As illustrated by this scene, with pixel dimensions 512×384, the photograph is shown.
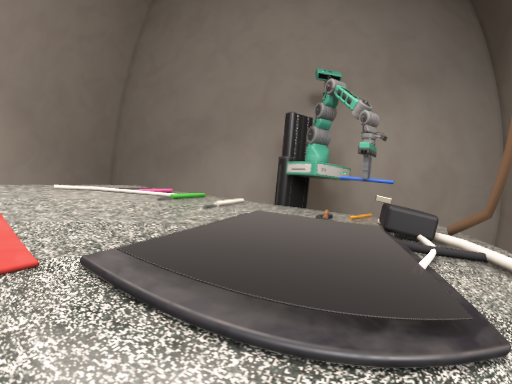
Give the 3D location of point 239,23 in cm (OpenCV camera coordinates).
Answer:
(-17.8, -181.3, 203.8)

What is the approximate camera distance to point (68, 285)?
0.16 meters

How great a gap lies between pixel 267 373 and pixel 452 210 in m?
2.11

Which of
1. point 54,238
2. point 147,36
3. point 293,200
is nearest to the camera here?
point 54,238

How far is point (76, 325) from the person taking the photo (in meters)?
0.12

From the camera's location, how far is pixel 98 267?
195 mm

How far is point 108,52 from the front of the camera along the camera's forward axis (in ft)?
7.08

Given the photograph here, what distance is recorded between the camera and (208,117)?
2.16 m

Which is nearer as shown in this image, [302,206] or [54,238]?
[54,238]

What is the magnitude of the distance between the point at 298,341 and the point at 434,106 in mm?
2175

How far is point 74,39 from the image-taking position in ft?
5.39

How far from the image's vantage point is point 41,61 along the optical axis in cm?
136.7

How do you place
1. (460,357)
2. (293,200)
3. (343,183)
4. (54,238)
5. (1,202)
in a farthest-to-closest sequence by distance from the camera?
(343,183)
(293,200)
(1,202)
(54,238)
(460,357)

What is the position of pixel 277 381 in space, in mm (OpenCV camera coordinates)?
(13, 114, 107)

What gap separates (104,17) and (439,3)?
3.91 m

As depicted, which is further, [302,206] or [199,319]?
[302,206]

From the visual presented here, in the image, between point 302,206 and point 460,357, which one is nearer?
point 460,357

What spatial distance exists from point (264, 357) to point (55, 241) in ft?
1.10

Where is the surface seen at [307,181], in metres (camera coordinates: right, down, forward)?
(0.351, -0.072, 1.555)

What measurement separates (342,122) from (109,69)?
280.5cm

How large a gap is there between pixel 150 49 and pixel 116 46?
19.02 inches

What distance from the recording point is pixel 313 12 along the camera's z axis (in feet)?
5.84

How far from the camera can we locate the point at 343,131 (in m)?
1.76
